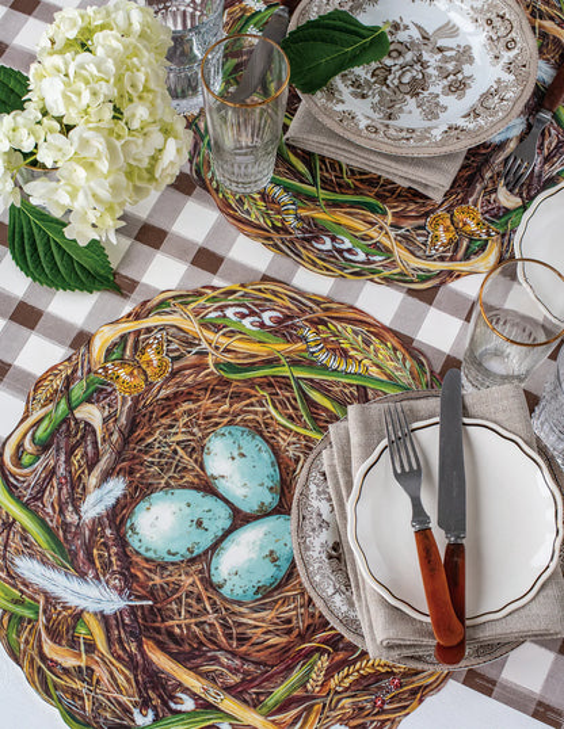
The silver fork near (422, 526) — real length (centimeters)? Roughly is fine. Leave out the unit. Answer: 19
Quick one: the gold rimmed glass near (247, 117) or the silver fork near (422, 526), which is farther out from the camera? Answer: gold rimmed glass
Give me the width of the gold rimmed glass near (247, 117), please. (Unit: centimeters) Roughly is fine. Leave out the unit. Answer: 7
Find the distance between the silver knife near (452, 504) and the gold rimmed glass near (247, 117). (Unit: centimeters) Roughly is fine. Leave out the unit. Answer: 40
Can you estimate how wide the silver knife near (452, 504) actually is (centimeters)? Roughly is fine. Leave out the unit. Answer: 2
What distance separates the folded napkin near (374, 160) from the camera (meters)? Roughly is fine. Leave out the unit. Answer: 1.16
